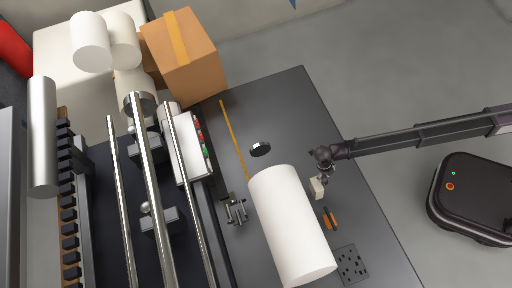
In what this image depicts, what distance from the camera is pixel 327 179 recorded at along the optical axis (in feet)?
5.481

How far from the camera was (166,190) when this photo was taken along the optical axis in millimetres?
1836

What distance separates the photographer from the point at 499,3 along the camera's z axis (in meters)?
3.245

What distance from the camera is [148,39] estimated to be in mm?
2004

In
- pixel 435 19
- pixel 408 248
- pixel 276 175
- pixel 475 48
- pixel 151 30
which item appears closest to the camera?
pixel 276 175

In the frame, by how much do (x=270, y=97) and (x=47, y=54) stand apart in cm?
154.2

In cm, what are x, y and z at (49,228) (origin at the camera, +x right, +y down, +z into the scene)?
(-155.4, 63.6, 272.5)

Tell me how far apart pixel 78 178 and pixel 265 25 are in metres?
2.305

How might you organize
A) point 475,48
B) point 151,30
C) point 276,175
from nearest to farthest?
point 276,175 → point 151,30 → point 475,48

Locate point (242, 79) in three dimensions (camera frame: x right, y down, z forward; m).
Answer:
(-0.120, -0.574, 3.224)

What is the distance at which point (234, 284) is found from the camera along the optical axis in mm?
1577

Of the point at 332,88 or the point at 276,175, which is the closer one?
the point at 276,175

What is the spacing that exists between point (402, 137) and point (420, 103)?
64.33 inches

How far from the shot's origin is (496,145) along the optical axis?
8.685 ft

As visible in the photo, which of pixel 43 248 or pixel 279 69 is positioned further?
pixel 279 69

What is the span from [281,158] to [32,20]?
7.239ft

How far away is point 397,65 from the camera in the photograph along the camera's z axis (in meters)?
3.106

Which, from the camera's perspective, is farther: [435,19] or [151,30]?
[435,19]

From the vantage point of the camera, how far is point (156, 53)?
1943 mm

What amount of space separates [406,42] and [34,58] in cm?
294.8

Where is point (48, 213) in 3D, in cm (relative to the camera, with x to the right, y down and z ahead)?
(-159.7, 53.5, 278.7)

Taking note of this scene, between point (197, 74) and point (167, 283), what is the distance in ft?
3.655

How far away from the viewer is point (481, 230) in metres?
2.139
